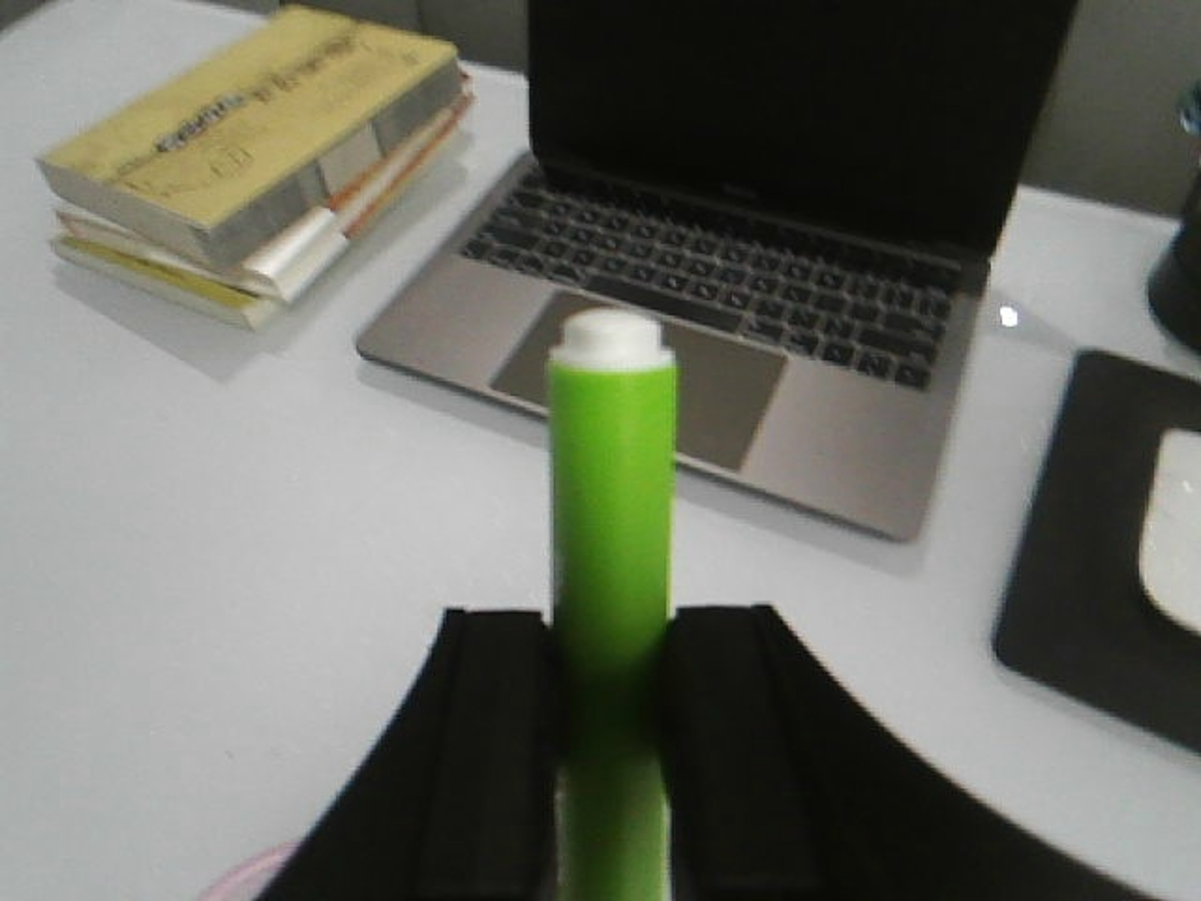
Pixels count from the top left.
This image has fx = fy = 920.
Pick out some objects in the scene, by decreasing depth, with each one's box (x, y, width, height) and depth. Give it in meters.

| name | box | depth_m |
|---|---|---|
| silver laptop | [358, 0, 717, 539] | 0.560 |
| black object | [462, 171, 497, 218] | 0.524 |
| book | [51, 235, 232, 95] | 0.516 |
| book | [38, 6, 424, 262] | 0.512 |
| black object | [527, 0, 550, 261] | 0.509 |
| black object | [1147, 176, 54, 177] | 0.507 |
| book | [56, 92, 415, 212] | 0.505 |
| black mouse pad | [995, 351, 206, 400] | 0.392 |
| white computer mouse | [1139, 430, 62, 204] | 0.389 |
| black object | [662, 606, 483, 295] | 0.085 |
| black object | [259, 610, 300, 291] | 0.082 |

